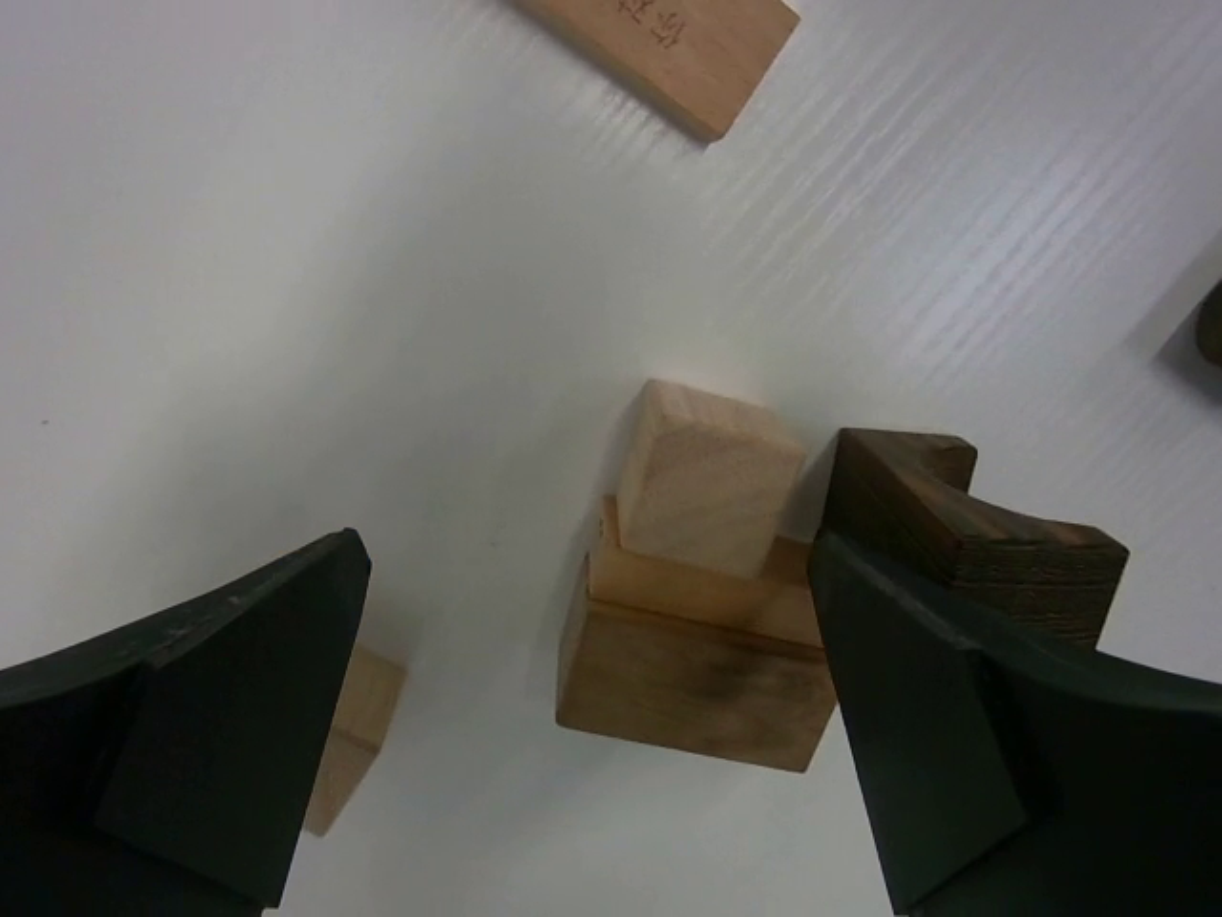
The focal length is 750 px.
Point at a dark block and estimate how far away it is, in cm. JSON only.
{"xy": [965, 526], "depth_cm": 12.2}
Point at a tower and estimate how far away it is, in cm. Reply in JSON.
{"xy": [697, 612], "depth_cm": 16.0}
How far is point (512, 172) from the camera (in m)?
0.152
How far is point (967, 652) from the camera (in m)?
0.086
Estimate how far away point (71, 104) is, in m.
0.145
